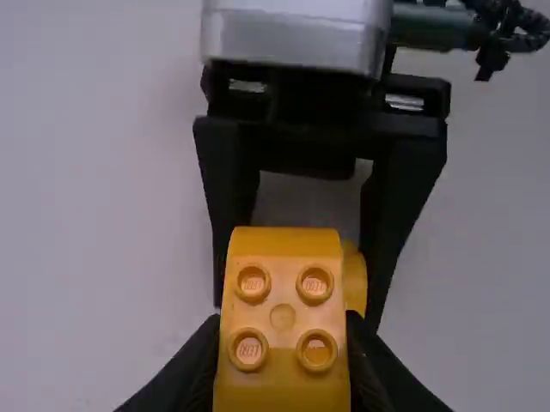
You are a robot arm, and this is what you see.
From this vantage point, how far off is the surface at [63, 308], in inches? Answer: 6.3
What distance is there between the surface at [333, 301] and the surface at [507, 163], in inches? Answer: 7.8
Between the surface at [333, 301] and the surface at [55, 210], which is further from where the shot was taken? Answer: surface at [55, 210]
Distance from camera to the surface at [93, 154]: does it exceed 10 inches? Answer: nope
